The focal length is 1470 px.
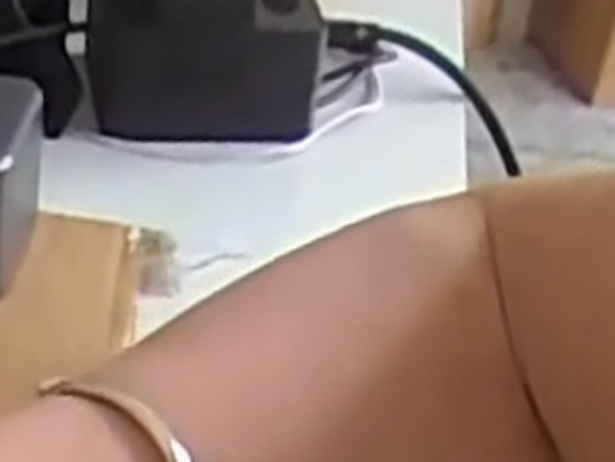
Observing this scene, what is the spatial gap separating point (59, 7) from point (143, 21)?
92 millimetres

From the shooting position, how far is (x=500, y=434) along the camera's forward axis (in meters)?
0.326

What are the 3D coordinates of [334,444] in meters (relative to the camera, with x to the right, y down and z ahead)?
(0.005, 0.043, 0.299)

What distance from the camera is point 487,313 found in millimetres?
326

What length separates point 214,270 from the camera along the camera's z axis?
17.87 inches

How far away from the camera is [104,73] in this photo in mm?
492

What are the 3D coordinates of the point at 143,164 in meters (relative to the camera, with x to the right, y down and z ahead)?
(-0.056, -0.023, 0.501)

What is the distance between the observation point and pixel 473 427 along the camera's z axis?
1.057 ft

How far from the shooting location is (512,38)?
2.440 meters

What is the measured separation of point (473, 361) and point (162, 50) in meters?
0.211

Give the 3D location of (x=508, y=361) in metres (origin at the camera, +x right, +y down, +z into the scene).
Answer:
(0.044, 0.029, 0.327)

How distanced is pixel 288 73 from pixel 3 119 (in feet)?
0.390

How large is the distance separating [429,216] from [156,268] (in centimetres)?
12.3

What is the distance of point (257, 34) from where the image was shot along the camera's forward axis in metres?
0.505

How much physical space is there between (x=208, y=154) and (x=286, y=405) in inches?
9.13

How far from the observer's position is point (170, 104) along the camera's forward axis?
0.505m

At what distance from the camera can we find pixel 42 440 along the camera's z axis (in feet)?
0.882
